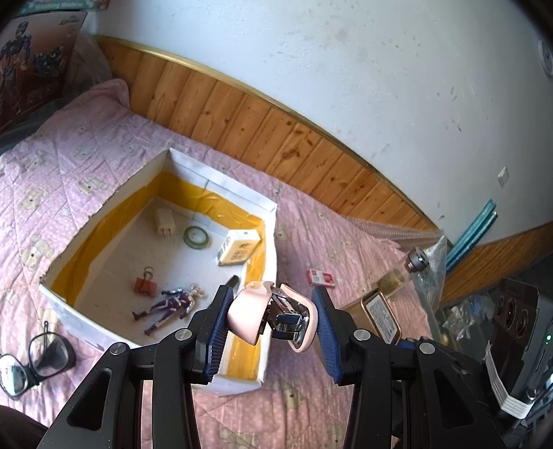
The depth gap between the pink stapler located at (274, 314) and the farther white charger plug located at (165, 220) is 10.1 inches.
The small yellow box located at (239, 248) appears at a camera distance of 14.6 inches.
The direct distance between the orange binder clip located at (145, 283) and the pink bedspread located at (310, 423) works out to 13.1 inches.
In the depth comparison of the point at (348, 201) and the container located at (90, 224), the closer one is the container located at (90, 224).
The distance between the lens and the orange binder clip located at (145, 283) is 10.8 inches.
